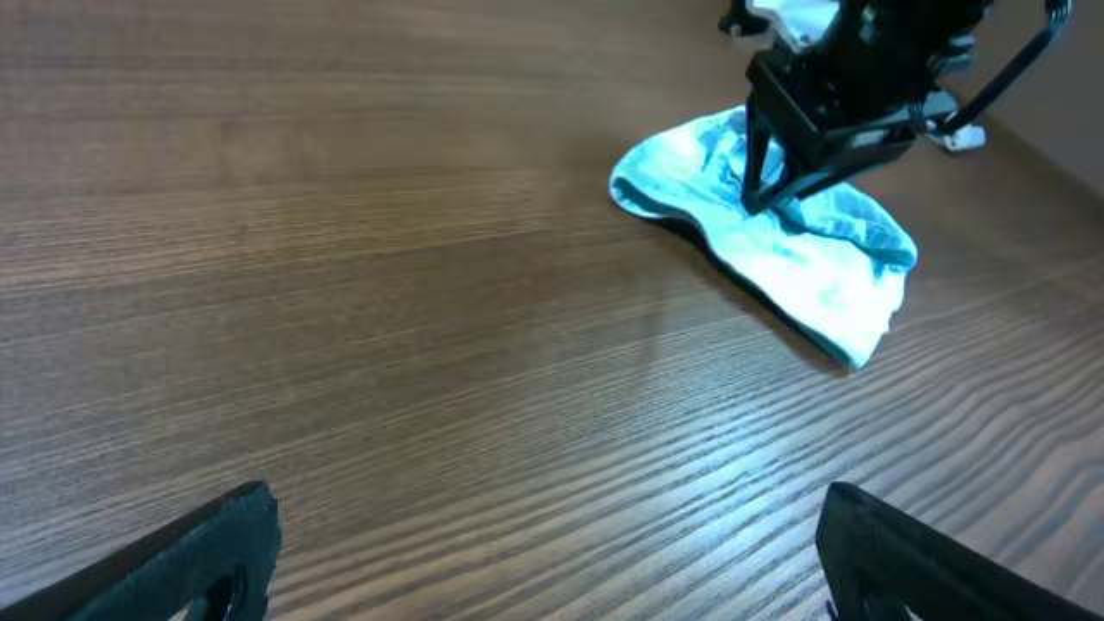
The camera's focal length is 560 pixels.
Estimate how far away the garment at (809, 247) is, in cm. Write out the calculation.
Actual span ≈ 19.5 cm
Edges: (653, 137), (896, 309)
Span in the image = √((896 - 653)² + (309 - 137)²) = 298 px
Distance from the camera = focal length × actual span / span in the image = 560 × 19.5 / 298 = 36.6 cm
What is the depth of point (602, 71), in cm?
45.6
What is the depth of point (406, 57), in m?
0.374
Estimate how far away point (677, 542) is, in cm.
21.6
